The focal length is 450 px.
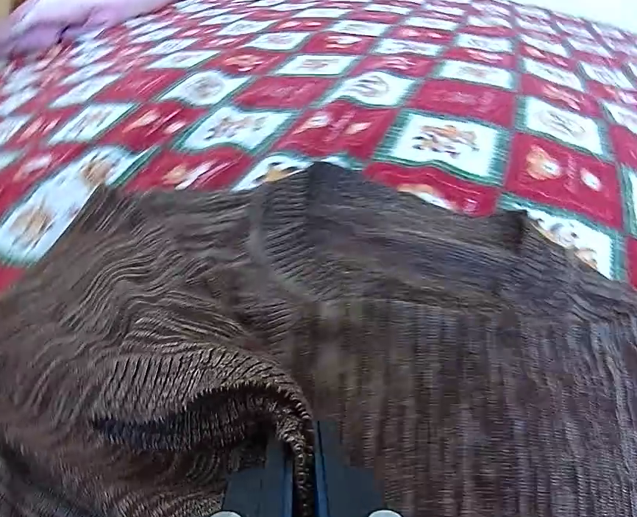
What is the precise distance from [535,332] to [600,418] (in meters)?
0.053

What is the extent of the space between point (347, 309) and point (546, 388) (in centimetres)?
9.6

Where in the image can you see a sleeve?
[218, 398]

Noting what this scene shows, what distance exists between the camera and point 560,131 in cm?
37.5

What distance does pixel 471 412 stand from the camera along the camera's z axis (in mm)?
168

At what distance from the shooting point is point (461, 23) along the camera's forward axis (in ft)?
2.149

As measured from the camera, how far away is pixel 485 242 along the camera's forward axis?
0.247 metres

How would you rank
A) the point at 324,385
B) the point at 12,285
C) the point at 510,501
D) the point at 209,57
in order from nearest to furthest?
the point at 510,501
the point at 324,385
the point at 12,285
the point at 209,57

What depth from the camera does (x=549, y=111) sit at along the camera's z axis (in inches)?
15.97

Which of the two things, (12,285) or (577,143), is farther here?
(577,143)

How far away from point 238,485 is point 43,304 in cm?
19.0

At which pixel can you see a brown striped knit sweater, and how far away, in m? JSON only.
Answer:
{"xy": [476, 324], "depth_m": 0.198}

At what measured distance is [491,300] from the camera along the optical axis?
0.212 metres

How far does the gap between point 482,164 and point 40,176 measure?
0.373 metres

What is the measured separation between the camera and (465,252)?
23.8cm

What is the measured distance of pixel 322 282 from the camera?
22.1 centimetres

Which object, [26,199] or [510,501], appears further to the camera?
[26,199]

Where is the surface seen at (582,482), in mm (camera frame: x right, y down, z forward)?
(104, 82, 136)

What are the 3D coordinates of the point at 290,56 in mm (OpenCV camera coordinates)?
(-32, -249, 517)
